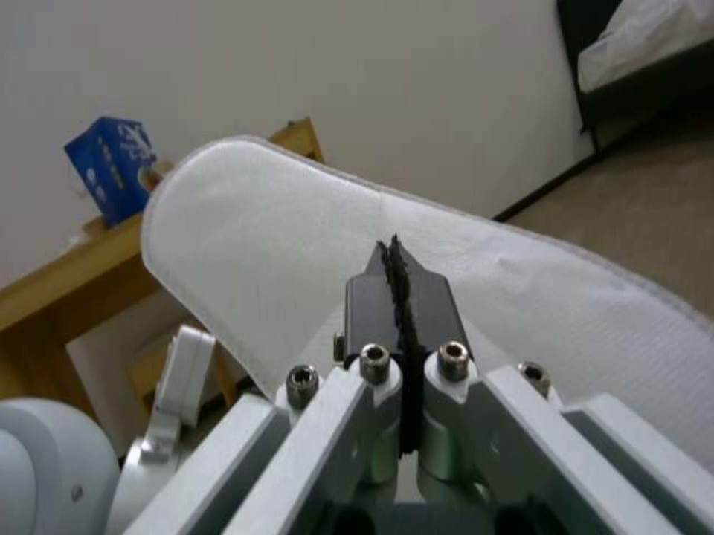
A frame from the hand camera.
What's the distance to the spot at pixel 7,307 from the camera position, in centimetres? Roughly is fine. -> 127
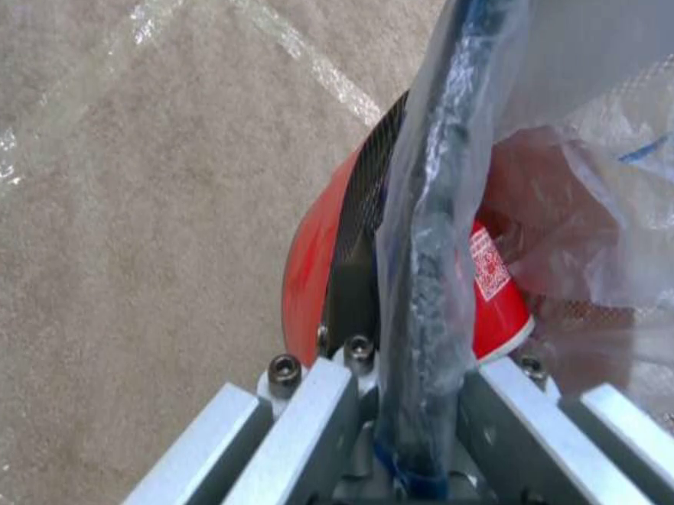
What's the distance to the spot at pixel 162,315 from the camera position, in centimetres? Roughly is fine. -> 40
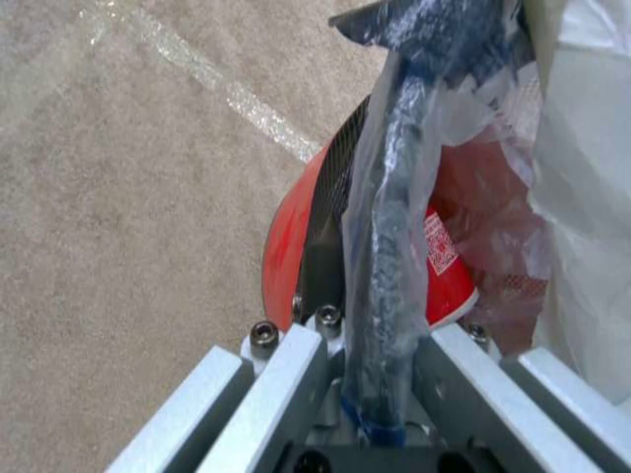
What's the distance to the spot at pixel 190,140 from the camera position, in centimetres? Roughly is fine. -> 47
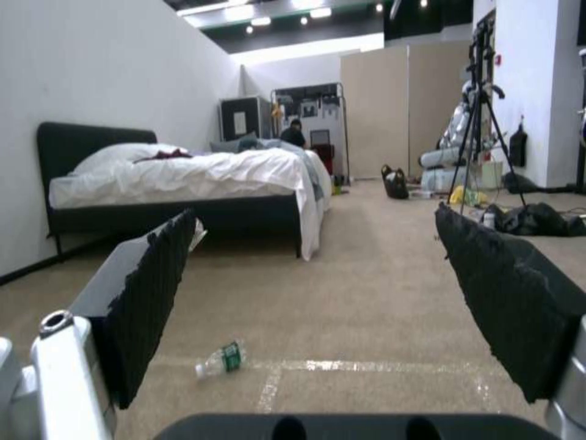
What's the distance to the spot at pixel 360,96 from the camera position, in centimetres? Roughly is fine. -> 582
